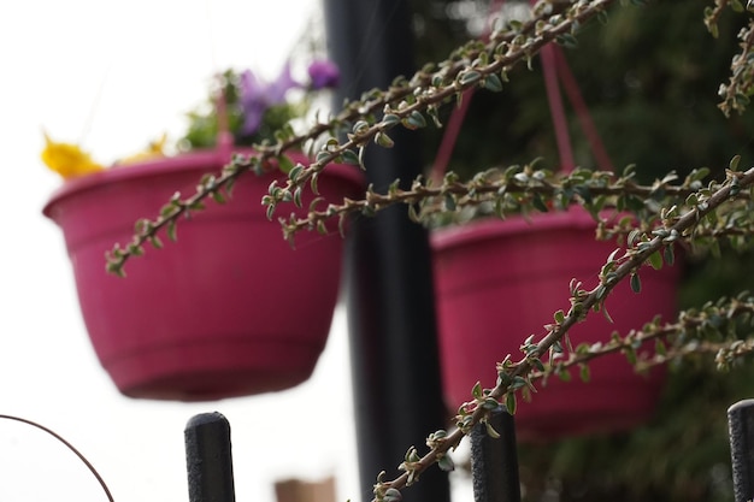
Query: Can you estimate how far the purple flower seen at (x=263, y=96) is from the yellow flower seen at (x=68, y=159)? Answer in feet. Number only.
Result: 0.8
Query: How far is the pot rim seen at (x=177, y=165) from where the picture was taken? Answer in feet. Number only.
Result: 6.5
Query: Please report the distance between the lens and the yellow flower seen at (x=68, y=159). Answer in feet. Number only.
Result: 6.8
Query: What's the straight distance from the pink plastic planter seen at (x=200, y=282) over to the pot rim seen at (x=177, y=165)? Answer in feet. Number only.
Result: 0.4
